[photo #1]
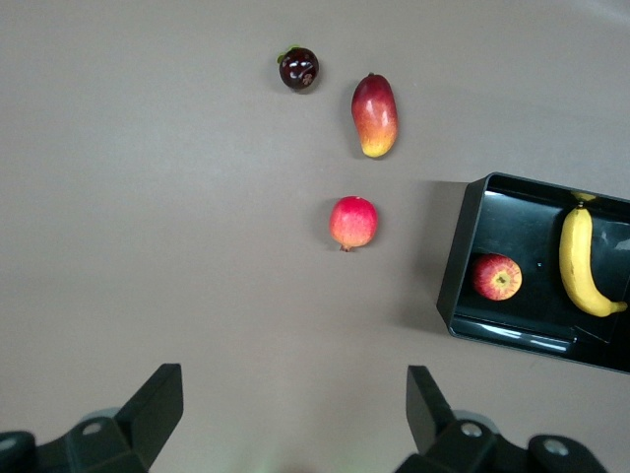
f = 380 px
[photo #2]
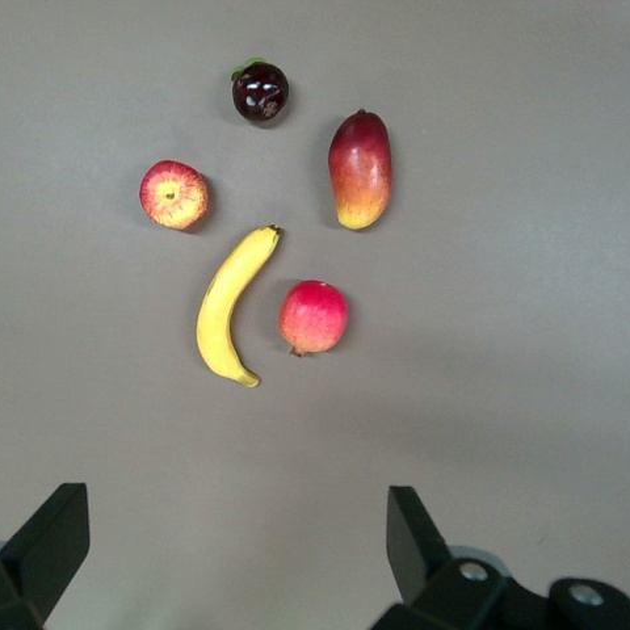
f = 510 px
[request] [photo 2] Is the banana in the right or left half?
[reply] left
